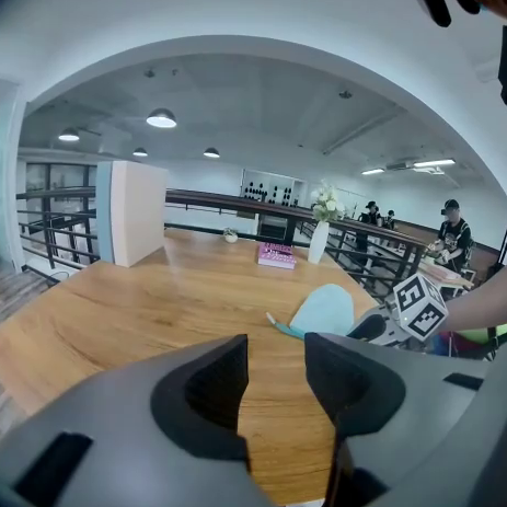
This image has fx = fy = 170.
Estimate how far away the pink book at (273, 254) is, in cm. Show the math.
Physical size ≈ 16.4 cm
Edges: (258, 252), (295, 258)
Apparent size = √((295 - 258)² + (258 - 252)²) = 37 px
Distance from the camera = focal length · physical size / apparent size = 170 · 16.4 / 37 = 75.4 cm
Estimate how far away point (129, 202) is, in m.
0.389
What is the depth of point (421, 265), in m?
1.351
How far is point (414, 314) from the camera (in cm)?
20.0
